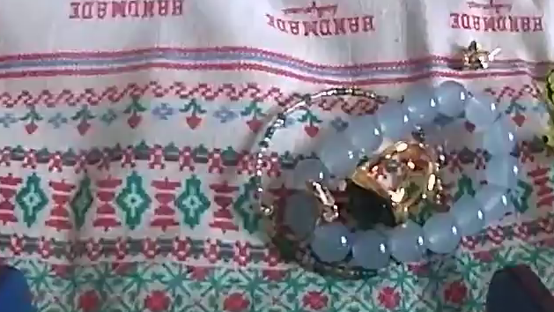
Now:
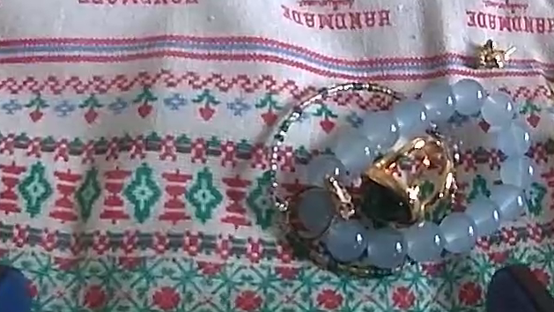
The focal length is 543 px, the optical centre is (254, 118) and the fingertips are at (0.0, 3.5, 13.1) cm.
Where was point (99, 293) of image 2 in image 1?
[93, 298]
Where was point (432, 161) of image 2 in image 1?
[416, 163]
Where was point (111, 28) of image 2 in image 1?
[101, 42]
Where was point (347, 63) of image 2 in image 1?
[331, 68]
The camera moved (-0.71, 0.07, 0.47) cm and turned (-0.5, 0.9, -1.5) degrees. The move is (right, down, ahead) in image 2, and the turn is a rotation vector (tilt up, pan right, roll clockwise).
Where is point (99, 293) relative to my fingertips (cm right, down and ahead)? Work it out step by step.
Match in image 1: (93, 298)
Lens distortion: too large to triangulate
Depth ≈ 14.0 cm
Right of the camera ≈ -4.3 cm
Down from the camera ≈ 4.8 cm
From the fingertips = (right, down, depth) - fingertips = (-4.3, 4.8, 14.0) - (0.0, 3.5, 13.1) = (-4.3, 1.3, 0.9) cm
Between the fingers? maybe
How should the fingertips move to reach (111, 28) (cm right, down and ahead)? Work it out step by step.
Match in image 1: (101, 42)
Lens distortion: small
With the camera's turn undone = (101, 42) rotated by (0.5, -0.9, 1.5) degrees = (94, 33)
Shift in x = 94 - 111 = -17 px
Pixels from centre = 94 - 254 = -160 px
Depth = (focal length × move right - pixels from centre × move ahead) / shift = (543 × (-0.71) - (-160) × 0.47) / (-17) = (-385.53 - (-75.2)) / (-17) = -310.33 / (-17) = 18.3 cm
Right of the camera ≈ -5.0 cm
Down from the camera ≈ -3.1 cm
From the fingertips = (right, down, depth) - fingertips = (-5.0, -3.1, 18.3) - (0.0, 3.5, 13.1) = (-5.0, -6.6, 5.2) cm
Between the fingers? no
